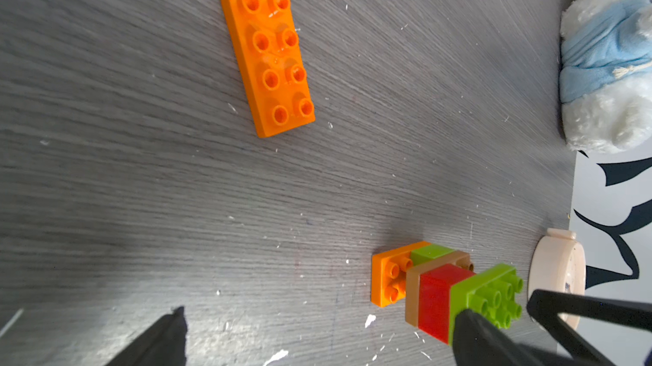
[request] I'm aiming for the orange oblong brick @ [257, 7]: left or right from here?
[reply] Confirmed: left.
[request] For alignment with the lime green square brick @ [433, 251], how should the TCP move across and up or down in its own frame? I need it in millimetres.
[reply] It's 87 mm right and 59 mm down in the gripper's frame.
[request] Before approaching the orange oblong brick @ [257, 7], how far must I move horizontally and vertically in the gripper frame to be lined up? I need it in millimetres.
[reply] To line the gripper up with the orange oblong brick @ [257, 7] in its own frame, it should move 26 mm left and 90 mm up.
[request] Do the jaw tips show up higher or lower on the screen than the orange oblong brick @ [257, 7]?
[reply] The jaw tips are lower in the 2D image.
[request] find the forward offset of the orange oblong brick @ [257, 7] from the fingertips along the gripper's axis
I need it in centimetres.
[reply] 8.6 cm.
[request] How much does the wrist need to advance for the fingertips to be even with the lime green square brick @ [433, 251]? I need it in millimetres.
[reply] I'd say 101 mm.
